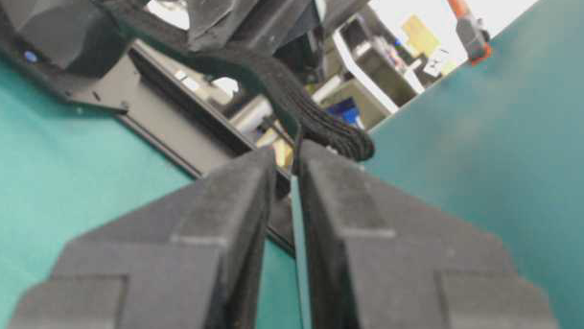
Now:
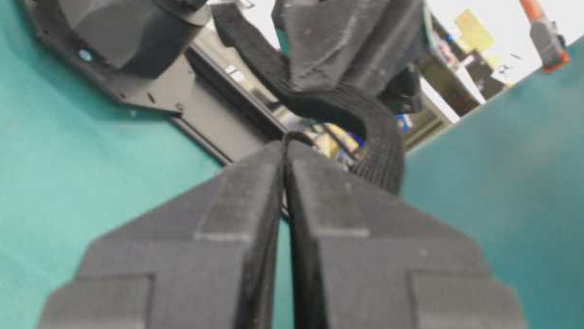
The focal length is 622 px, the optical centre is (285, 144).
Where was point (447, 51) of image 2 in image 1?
[394, 55]
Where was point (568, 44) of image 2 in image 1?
[491, 38]
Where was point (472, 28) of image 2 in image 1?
[418, 33]
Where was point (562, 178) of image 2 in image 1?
[485, 159]
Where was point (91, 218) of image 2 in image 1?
[40, 207]
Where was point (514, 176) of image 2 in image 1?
[444, 160]
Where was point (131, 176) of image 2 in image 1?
[79, 169]
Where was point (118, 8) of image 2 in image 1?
[61, 11]
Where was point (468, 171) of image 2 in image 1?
[403, 158]
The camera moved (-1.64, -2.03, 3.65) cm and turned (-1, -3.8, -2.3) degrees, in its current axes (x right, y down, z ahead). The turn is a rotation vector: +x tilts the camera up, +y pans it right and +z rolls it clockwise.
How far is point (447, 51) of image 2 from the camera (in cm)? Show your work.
Same point in image 1: (394, 55)
Lens distortion: small
Without the rotation = (394, 55) rotated by (1, 3.8, 2.3) degrees = (441, 48)
Parallax in x = 441 - 447 = -6 px, too small to triangulate
Estimated depth ≈ 305.1 cm
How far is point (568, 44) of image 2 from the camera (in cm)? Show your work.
Same point in image 1: (491, 38)
Lens distortion: small
Without the rotation = (491, 38) rotated by (1, 3.8, 2.3) degrees = (543, 33)
Parallax in x = 543 - 568 = -25 px
Pixels from centre = 543 - 285 = 258 px
Depth = (focal length · move right - pixels from centre · move ahead) / parallax = (622 · (-1.64) - 258 · 3.65) / (-25) = (-1020.08 - 941.7) / (-25) = -1961.78 / (-25) = 78.5 cm
